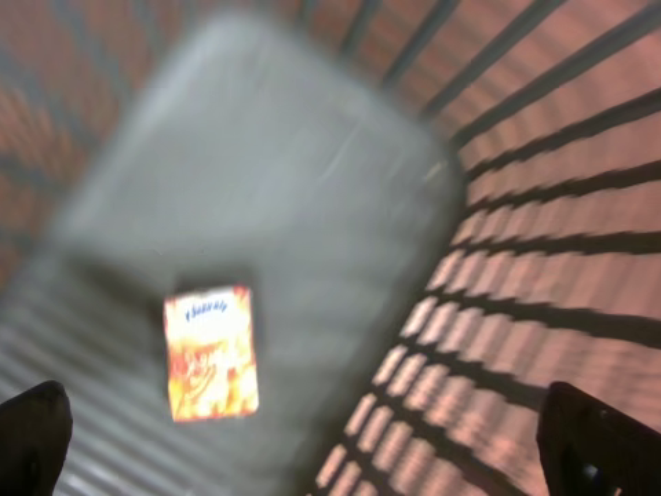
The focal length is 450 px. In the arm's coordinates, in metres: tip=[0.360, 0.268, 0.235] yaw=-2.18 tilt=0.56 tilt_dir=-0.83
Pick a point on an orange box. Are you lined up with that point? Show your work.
Orange box: pixel (207, 316)
Where the gripper would land: (253, 328)
Gap right in the picture ≈ -0.029 m
Gap up in the picture ≈ 0.008 m
Picture right, in the arm's axes = (cos(yaw), sin(yaw)) = (cos(-2.18), sin(-2.18)) = (-0.572, -0.820)
Picture up, in the arm's axes = (-sin(yaw), cos(yaw)) = (0.820, -0.572)
Move = gap right × picture right + gap up × picture up = -0.029 × (-0.572, -0.820) + 0.008 × (0.820, -0.572) = (0.023, 0.019) m
Goal = tip + move = (0.360, 0.268) + (0.023, 0.019) = (0.383, 0.287) m
Distance to move = √(0.023² + 0.019²) = 0.030 m
Lined up (within 0.02 m)? 0.030 ≥ 0.02, so no
